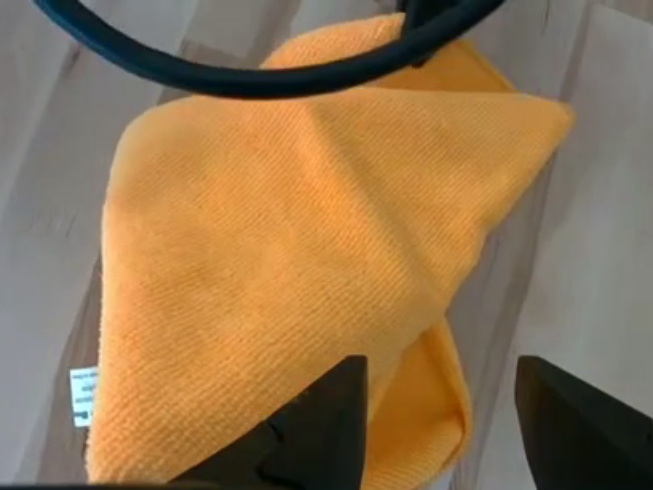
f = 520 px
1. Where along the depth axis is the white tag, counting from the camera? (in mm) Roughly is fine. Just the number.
216
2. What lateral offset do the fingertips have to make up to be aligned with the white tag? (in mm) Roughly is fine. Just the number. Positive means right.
-146
